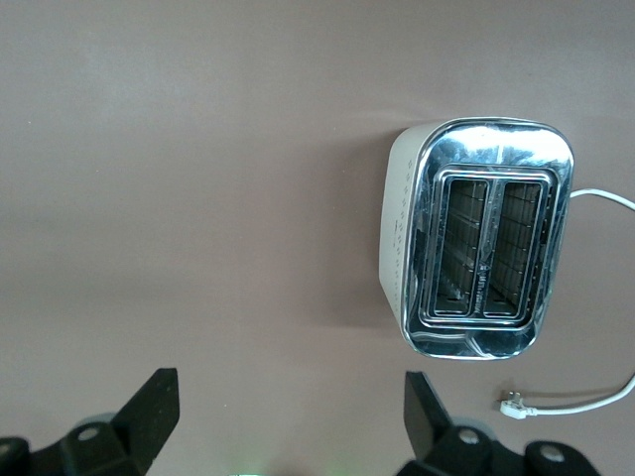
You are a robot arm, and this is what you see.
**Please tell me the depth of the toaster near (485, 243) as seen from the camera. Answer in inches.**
15.1 inches

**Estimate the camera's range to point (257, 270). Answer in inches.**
22.4 inches

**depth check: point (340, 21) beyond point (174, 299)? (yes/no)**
no

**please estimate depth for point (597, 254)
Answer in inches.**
22.3 inches

